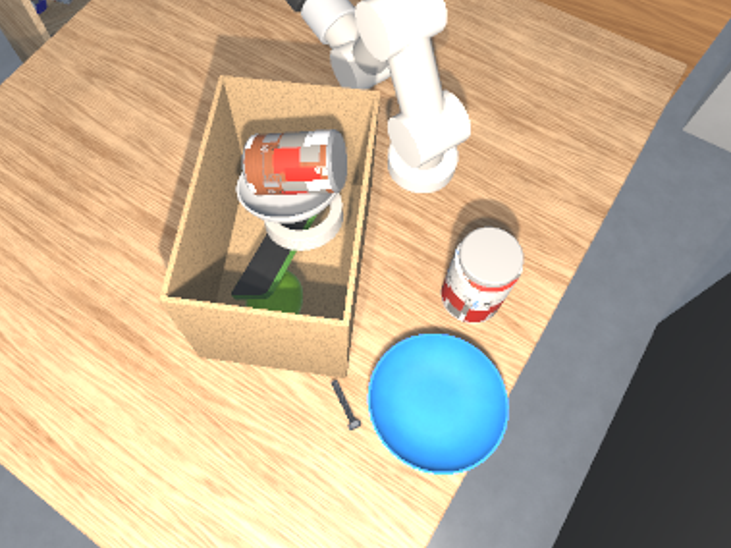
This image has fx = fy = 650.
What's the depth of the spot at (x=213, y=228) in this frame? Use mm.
821 millimeters.
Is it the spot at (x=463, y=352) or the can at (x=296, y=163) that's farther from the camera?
The spot at (x=463, y=352).
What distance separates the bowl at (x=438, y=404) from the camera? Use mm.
851 millimeters.
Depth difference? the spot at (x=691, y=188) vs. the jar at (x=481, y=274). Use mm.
1214 millimeters.
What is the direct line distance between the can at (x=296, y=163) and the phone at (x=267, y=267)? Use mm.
157 millimeters.
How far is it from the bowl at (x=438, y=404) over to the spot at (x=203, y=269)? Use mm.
347 millimeters.
